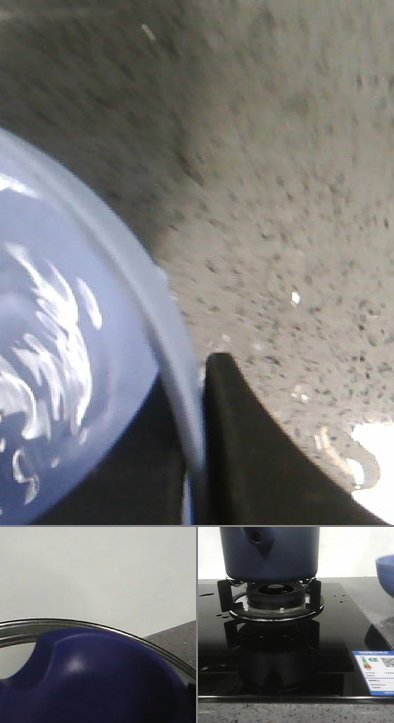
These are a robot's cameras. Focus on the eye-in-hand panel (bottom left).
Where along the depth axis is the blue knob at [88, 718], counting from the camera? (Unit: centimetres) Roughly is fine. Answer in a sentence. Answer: From the lens, the blue knob at [88, 718] is about 11 cm away.
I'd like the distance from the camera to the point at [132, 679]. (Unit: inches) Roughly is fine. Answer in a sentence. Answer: In this image, the depth of the point at [132, 679] is roughly 5 in.
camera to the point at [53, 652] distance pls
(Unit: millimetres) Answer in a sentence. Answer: Seen from the camera, the point at [53, 652] lies at a depth of 115 mm.
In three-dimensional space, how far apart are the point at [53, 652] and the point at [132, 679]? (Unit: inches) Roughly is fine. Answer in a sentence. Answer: distance from the point at [53, 652] to the point at [132, 679] is roughly 1 in
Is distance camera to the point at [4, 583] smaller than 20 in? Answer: Yes
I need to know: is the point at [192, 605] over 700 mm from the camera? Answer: No
